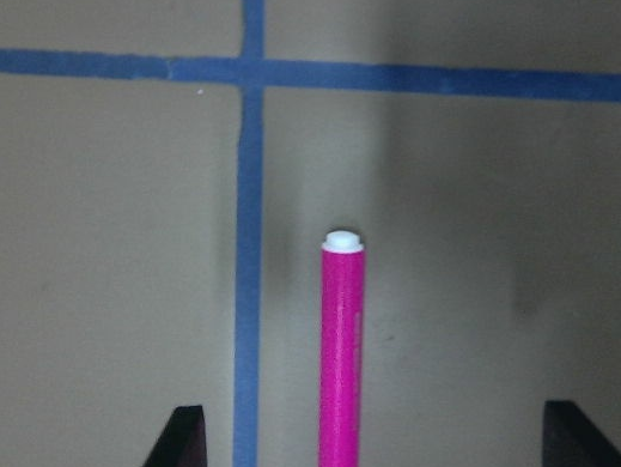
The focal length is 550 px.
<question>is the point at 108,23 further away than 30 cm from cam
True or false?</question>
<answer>False.</answer>
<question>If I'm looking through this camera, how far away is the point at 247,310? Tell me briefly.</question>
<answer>The point at 247,310 is at a depth of 20.6 cm.</answer>
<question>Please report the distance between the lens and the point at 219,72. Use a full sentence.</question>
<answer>The image puts the point at 219,72 at a depth of 19.1 cm.</answer>
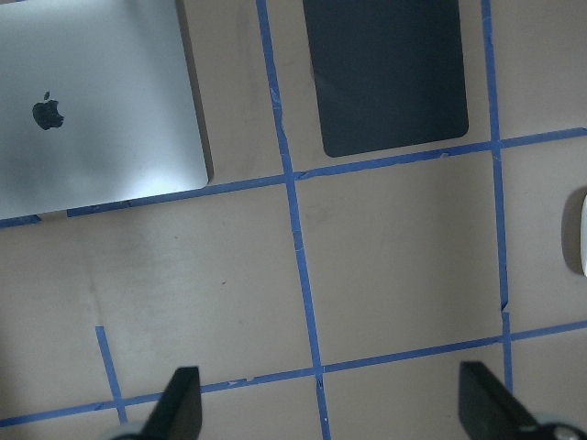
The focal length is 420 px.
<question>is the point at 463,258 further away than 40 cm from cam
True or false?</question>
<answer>True.</answer>
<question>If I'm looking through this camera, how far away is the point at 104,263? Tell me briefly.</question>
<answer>The point at 104,263 is at a depth of 48.4 cm.</answer>
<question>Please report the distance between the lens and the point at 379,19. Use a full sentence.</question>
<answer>The image puts the point at 379,19 at a depth of 44.8 cm.</answer>
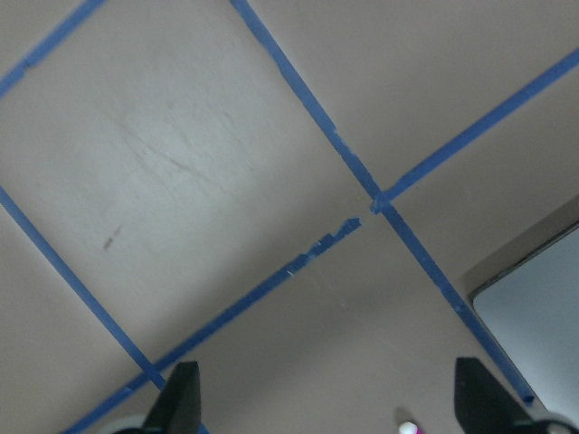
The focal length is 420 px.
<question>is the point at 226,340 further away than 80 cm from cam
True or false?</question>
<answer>False.</answer>
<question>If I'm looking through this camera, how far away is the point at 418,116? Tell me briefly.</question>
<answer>The point at 418,116 is at a depth of 31.5 cm.</answer>
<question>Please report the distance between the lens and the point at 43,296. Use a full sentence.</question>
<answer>The image puts the point at 43,296 at a depth of 35.3 cm.</answer>
